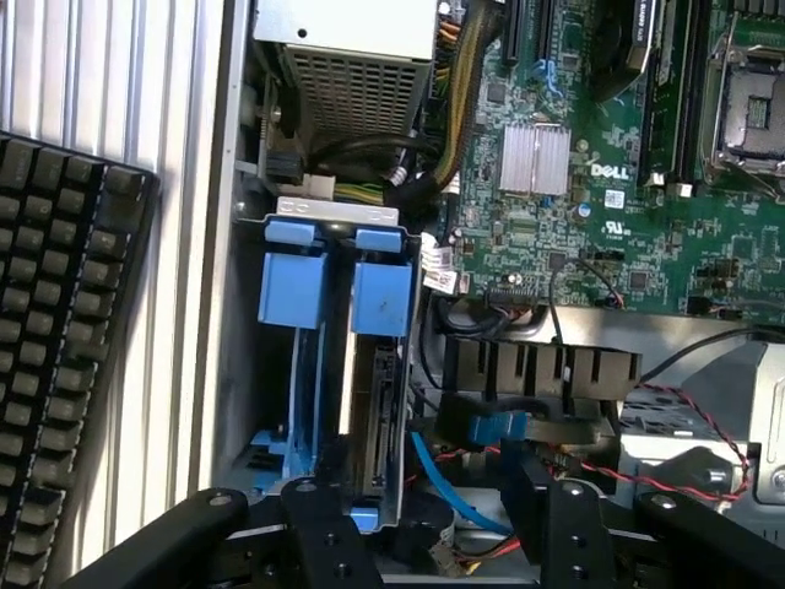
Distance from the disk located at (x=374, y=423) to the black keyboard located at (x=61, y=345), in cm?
22.9
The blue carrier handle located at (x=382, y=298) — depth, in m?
0.180
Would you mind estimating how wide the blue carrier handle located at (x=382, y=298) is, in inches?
0.8
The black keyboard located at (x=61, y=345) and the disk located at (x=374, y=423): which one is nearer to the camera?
disk
